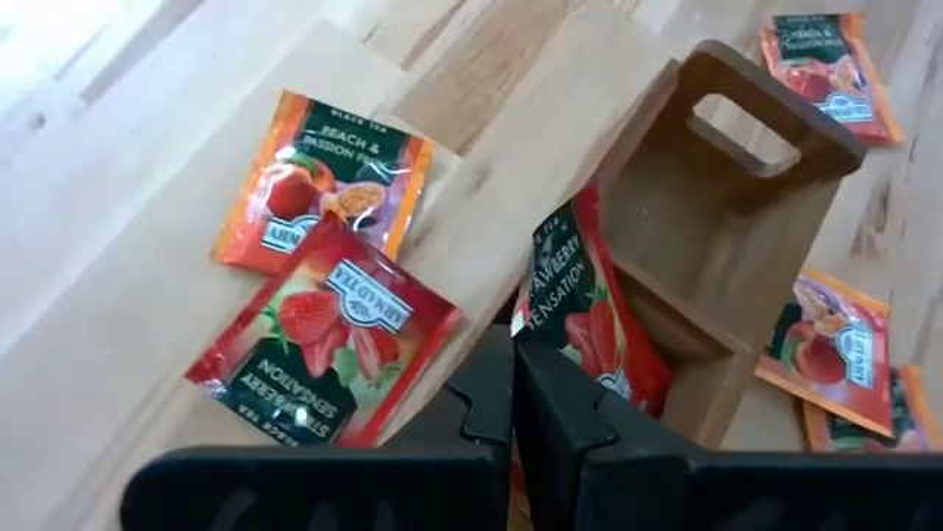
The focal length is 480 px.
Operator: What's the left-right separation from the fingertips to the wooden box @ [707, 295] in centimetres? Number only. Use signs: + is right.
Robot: 8.1
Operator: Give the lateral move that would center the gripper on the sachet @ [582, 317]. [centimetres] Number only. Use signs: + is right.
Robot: 1.9
